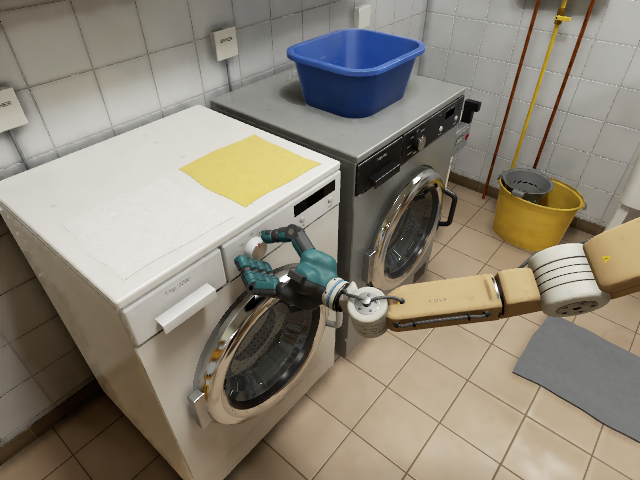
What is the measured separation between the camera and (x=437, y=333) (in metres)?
1.722

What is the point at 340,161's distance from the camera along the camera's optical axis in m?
1.126

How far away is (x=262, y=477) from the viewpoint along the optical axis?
1.313 m

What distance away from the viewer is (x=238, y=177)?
1.010 metres

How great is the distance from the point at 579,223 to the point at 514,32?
0.976 metres

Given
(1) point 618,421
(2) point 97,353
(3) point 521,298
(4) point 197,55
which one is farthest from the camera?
(1) point 618,421

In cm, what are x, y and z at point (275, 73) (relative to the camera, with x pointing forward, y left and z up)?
(156.5, 15.9, 59.3)

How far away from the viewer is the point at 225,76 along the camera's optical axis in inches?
55.22

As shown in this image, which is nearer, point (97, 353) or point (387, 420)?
point (97, 353)

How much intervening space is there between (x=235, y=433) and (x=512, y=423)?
0.893 metres

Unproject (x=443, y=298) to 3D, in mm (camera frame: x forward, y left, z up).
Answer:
(745, -209, -99)

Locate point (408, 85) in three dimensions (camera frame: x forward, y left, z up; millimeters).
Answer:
(1448, -292, 509)

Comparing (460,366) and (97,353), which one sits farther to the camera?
(460,366)

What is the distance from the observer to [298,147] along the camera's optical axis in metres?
1.122

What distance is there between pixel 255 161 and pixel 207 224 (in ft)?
0.851

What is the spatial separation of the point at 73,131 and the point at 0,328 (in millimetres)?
564

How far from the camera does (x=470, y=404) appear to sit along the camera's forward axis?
1.491 meters

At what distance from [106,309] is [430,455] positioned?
3.520 feet

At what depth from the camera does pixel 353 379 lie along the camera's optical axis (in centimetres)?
156.6

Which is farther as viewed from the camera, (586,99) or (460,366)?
(586,99)

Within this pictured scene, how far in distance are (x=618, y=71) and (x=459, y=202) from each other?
0.904 metres

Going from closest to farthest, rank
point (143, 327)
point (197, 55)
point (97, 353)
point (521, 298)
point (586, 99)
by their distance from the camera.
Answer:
1. point (521, 298)
2. point (143, 327)
3. point (97, 353)
4. point (197, 55)
5. point (586, 99)

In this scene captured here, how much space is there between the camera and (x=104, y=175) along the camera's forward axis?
1.022 meters
